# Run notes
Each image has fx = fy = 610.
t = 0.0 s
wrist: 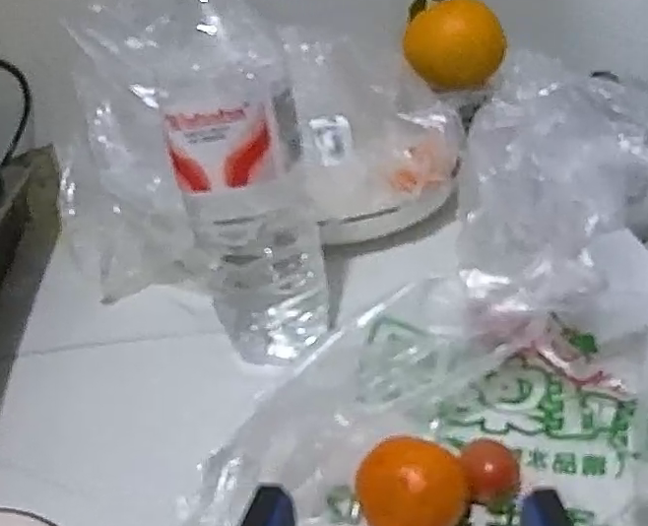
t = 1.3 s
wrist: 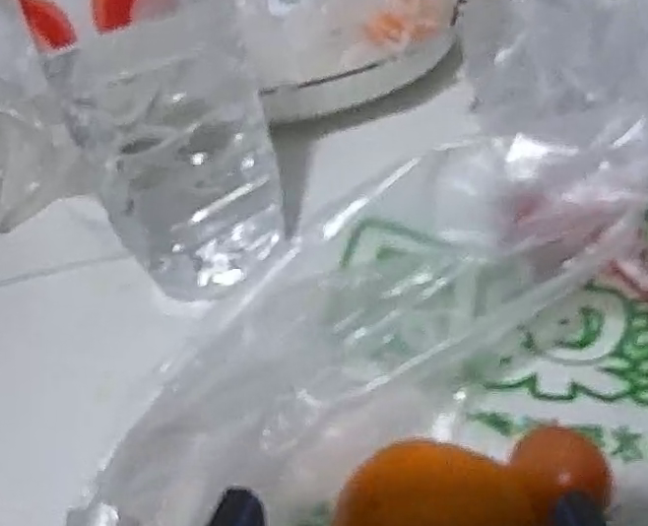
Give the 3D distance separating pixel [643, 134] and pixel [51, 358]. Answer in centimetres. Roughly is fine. 22 cm.
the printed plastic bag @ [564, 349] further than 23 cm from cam No.
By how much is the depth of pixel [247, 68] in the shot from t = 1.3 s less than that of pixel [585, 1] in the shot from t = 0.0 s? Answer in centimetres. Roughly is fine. 41 cm.
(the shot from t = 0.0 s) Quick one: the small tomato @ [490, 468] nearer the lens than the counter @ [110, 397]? Yes.
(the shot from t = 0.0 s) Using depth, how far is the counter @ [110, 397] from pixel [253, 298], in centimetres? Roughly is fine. 11 cm.
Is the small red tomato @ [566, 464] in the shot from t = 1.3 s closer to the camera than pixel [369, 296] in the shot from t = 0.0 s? Yes.
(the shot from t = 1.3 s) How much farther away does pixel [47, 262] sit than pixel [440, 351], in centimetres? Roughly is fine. 11 cm.
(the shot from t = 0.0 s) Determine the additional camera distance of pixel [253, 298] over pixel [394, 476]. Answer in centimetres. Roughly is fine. 11 cm.
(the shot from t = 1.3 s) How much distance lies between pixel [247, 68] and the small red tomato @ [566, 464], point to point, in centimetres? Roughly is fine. 16 cm.
